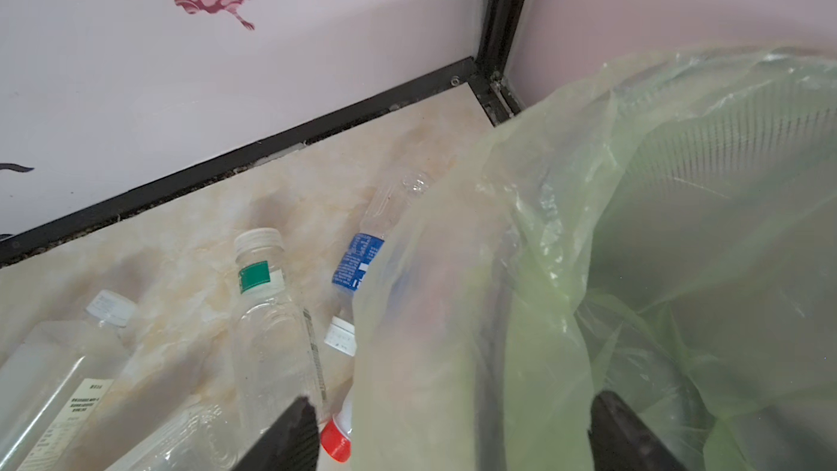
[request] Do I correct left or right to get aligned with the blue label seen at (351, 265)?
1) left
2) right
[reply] 1)
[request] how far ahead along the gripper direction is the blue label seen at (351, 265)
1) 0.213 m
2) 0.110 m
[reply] 1)
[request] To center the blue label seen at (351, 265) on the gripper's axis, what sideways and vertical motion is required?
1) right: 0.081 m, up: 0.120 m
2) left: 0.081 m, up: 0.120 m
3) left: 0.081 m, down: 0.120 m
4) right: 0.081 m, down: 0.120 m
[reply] 3)
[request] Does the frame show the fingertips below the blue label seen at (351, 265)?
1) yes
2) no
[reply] 1)
